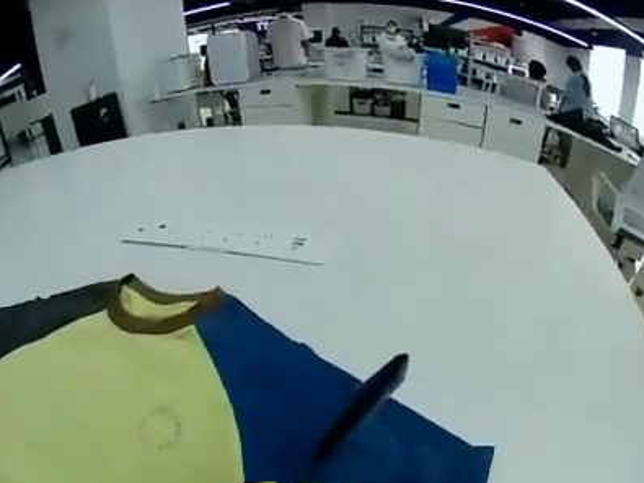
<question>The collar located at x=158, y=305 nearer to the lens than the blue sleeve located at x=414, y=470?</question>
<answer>No</answer>
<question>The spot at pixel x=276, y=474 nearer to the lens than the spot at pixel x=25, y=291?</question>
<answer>Yes</answer>
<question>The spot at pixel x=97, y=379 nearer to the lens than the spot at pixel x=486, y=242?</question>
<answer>Yes</answer>
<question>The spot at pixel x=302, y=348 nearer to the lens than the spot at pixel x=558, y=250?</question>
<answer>Yes</answer>
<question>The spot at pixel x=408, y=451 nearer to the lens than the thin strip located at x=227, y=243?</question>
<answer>Yes</answer>
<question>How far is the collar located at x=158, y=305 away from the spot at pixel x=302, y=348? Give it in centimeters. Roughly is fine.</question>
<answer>About 15cm, straight-line.</answer>
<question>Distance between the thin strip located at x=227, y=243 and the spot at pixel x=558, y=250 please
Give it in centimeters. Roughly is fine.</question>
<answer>Around 46cm.</answer>
